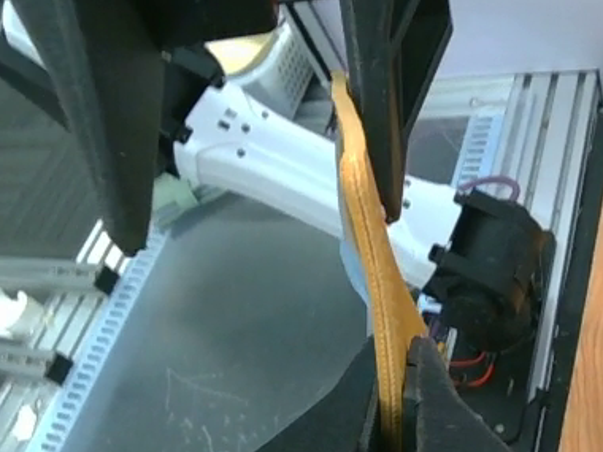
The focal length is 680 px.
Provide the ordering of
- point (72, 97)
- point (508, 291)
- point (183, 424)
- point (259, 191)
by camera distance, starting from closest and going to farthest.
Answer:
1. point (72, 97)
2. point (508, 291)
3. point (259, 191)
4. point (183, 424)

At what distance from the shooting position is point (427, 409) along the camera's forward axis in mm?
95

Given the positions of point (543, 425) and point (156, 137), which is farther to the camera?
point (543, 425)

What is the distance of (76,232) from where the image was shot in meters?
2.38

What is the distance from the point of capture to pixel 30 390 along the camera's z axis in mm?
787

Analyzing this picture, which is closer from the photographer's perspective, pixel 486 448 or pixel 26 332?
pixel 486 448

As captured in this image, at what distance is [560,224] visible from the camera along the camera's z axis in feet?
1.96

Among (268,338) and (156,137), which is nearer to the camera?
(156,137)

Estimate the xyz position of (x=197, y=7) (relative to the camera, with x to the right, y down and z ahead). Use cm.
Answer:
(-2.9, -6.4, 21.4)

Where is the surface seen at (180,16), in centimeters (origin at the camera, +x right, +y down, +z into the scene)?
(-3.4, -6.2, 21.7)

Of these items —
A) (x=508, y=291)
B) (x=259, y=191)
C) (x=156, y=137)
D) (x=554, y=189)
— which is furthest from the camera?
(x=554, y=189)

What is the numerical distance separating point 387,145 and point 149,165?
0.07 metres

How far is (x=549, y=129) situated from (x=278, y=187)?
33.7 centimetres

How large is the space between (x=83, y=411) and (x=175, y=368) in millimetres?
108

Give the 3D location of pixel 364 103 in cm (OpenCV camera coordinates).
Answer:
(1.5, -2.8, 15.7)

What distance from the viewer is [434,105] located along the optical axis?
0.77 metres

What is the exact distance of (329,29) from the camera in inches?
30.39

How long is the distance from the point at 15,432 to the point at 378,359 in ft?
2.44

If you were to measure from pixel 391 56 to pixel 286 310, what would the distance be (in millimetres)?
547

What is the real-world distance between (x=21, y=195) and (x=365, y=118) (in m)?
2.71

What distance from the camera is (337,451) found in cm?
8.3

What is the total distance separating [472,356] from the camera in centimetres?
54.6

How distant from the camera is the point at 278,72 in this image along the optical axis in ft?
2.52
